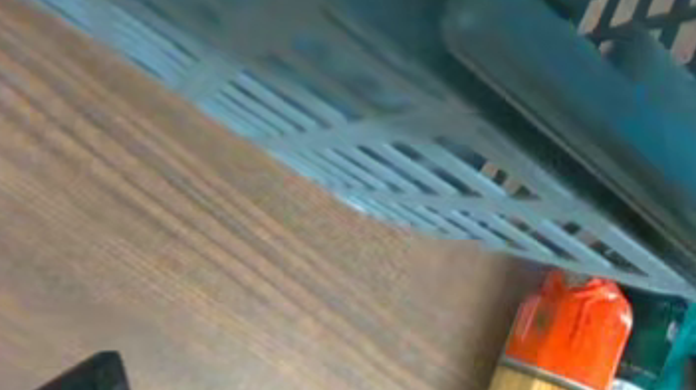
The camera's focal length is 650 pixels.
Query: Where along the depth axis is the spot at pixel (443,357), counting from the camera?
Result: 37.5 centimeters
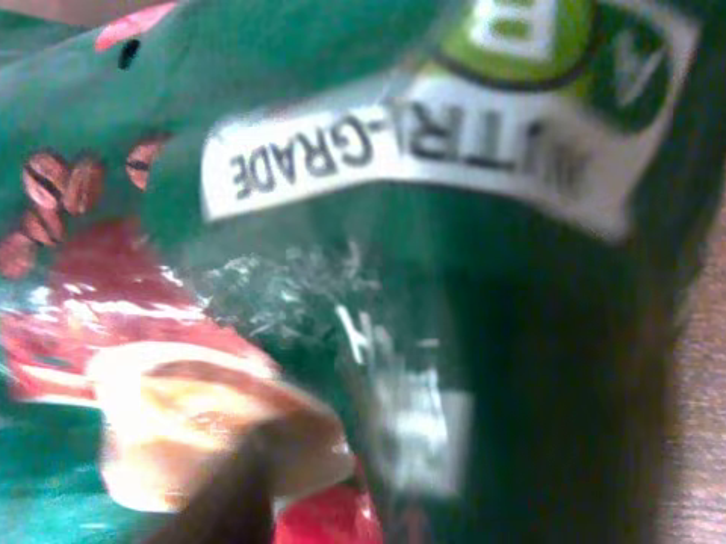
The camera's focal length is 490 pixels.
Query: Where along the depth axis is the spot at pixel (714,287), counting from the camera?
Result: 10.2 centimeters
